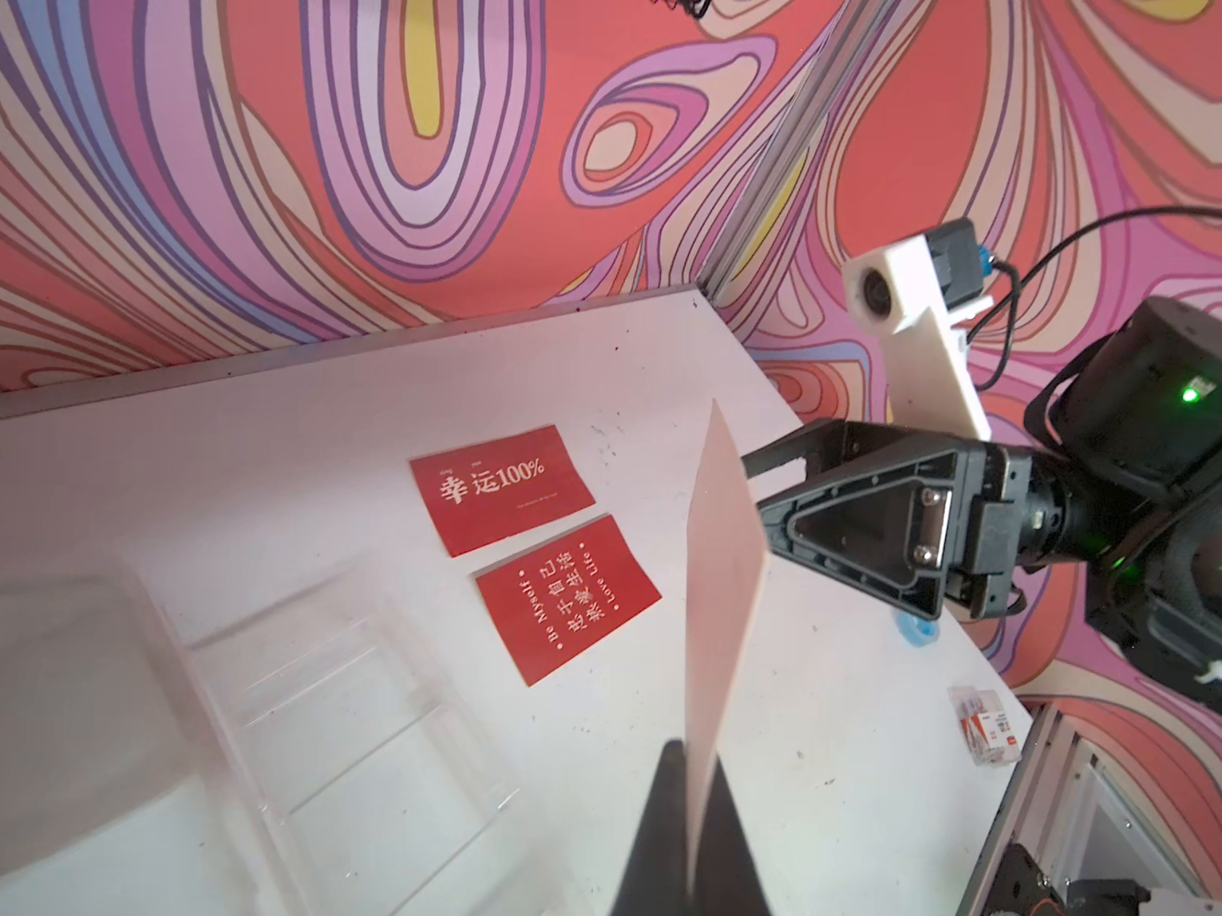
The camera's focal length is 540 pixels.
1. Jaw opening for the red card @ (562, 596) in mm?
95
2. How long is the red card @ (562, 596) at its longest point in mm?
138
3. What's the depth of the red card @ (562, 596) in this frame in mm?
475
